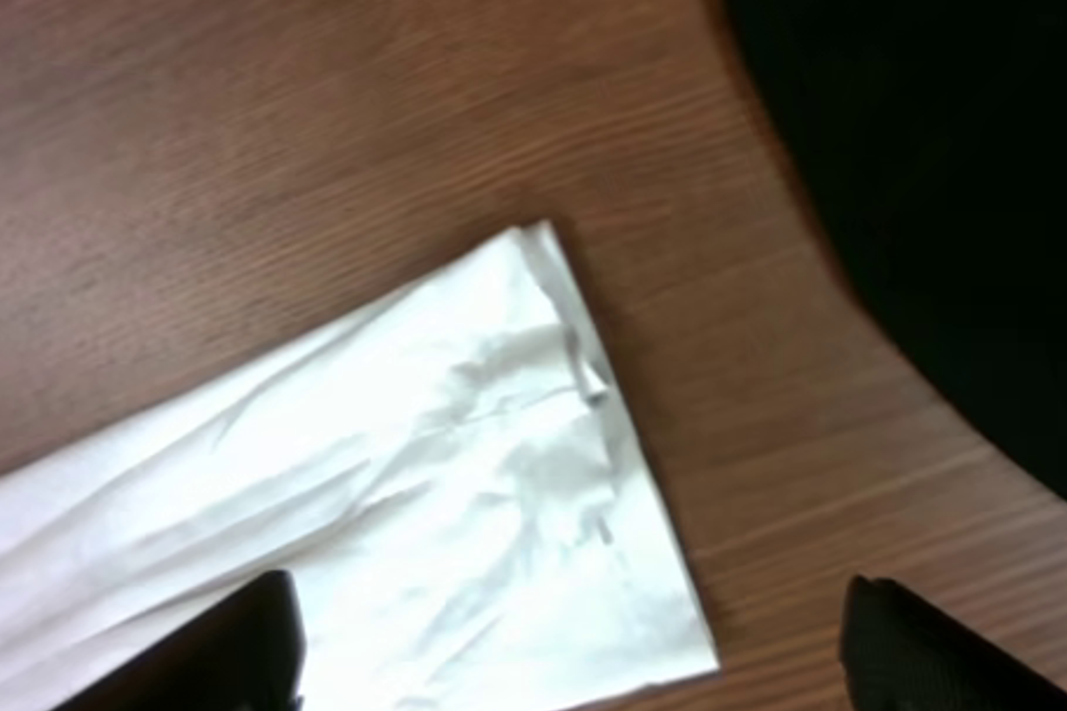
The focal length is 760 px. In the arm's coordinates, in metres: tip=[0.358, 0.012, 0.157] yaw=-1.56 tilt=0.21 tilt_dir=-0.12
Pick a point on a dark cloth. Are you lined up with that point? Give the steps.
Dark cloth: pixel (1047, 78)
Going straight down, the gripper lands at: (577, 323)
Offset right in the picture ≈ 0.144 m
Offset up in the picture ≈ 0.080 m
Picture right, in the arm's axes = (cos(yaw), sin(yaw)) = (cos(-1.56), sin(-1.56)) = (0.011, -1.000)
Picture up, in the arm's axes = (-sin(yaw), cos(yaw)) = (1.000, 0.011)
Move = offset right · picture right + offset up · picture up = 0.144 · (0.011, -1.000) + 0.080 · (1.000, 0.011) = (0.082, -0.143) m
Target = tip + move = (0.358, 0.012) + (0.082, -0.143) = (0.440, -0.131) m
Distance to move = √(0.082² + (-0.143)²) = 0.165 m
Lined up (within 0.02 m)? 0.165 ≥ 0.02, so no
